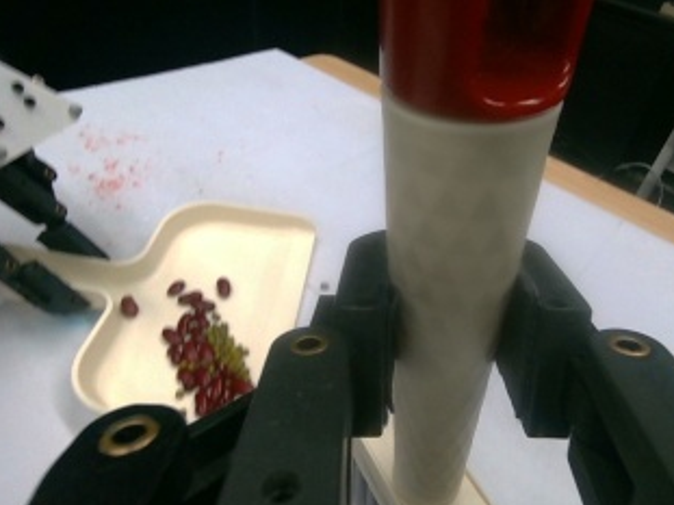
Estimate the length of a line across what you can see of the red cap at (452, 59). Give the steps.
True span ≈ 2.4 cm
Opposite edges: (382, 59), (575, 59)
Apparent span = 575 − 382 = 193 px
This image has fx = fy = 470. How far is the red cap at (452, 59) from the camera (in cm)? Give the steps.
Distance from the camera = focal length × true span ÷ apparent span = 470 × 2.4 ÷ 193 = 5.8 cm
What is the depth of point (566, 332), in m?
0.08
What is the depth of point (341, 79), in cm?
65.2
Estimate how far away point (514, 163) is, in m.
0.07
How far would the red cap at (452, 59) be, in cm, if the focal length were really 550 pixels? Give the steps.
Distance from the camera = focal length × true span ÷ apparent span = 550 × 2.4 ÷ 193 = 6.8 cm
